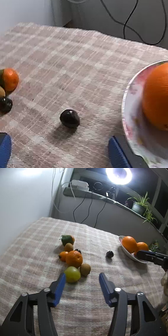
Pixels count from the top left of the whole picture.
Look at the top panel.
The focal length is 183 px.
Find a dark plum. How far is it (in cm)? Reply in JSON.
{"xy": [69, 118], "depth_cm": 21.2}
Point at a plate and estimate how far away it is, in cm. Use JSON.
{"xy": [134, 93], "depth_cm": 20.0}
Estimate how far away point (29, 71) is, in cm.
32.5
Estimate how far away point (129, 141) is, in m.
0.156
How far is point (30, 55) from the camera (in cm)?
36.2
